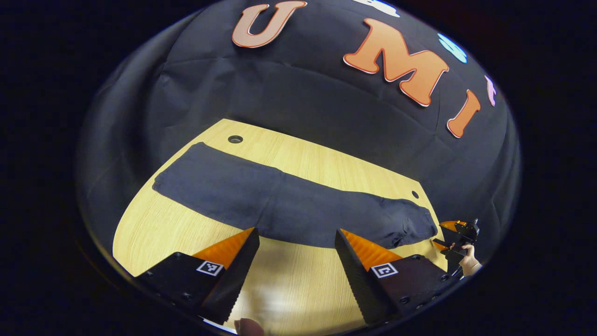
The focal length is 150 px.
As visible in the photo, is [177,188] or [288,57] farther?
[288,57]

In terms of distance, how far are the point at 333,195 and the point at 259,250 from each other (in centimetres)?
27.1

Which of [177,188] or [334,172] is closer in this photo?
[177,188]

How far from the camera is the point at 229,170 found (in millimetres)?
380

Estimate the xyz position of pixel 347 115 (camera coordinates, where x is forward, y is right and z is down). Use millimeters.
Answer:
(513, 190, -239)

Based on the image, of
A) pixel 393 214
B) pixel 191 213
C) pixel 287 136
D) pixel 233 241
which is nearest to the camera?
pixel 233 241

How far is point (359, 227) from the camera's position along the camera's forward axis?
34.5 centimetres

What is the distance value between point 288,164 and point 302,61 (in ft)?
1.34

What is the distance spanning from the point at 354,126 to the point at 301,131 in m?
0.23

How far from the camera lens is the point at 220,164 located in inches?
15.29

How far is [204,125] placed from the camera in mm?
618

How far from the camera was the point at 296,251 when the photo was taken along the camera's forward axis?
0.852 feet

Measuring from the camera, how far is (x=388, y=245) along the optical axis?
0.31 m

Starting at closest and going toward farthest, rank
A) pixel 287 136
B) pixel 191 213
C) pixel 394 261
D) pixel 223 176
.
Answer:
pixel 394 261 < pixel 191 213 < pixel 223 176 < pixel 287 136

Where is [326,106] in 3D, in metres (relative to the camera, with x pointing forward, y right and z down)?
(0.502, 0.109, -0.272)

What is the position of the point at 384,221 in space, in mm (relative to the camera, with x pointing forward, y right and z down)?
(380, 267, 178)

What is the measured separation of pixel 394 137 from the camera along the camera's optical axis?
1.740 feet

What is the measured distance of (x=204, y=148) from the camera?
0.42 metres

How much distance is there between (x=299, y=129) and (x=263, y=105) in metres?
0.19

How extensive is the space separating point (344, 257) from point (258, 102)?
0.63m

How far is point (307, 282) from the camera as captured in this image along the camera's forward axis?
0.21m

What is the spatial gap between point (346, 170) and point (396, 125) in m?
0.30

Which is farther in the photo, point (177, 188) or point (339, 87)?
point (339, 87)
